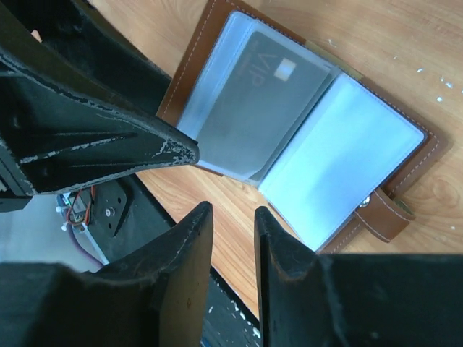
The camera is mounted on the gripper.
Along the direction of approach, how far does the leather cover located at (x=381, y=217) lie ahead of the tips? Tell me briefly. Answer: About 0.006 m.
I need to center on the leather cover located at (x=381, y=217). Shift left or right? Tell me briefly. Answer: Hmm, right.
